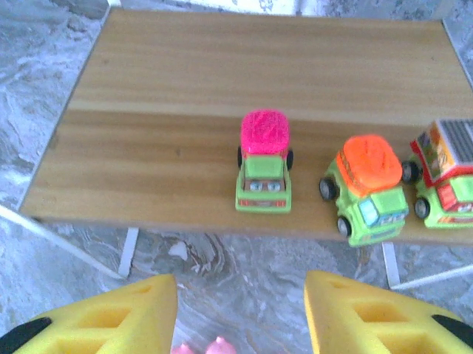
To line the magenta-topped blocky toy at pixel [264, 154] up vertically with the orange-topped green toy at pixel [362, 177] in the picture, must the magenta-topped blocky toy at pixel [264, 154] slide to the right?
yes
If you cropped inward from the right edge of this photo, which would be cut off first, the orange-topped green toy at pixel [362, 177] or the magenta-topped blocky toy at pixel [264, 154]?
the orange-topped green toy
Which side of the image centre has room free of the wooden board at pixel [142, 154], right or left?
right
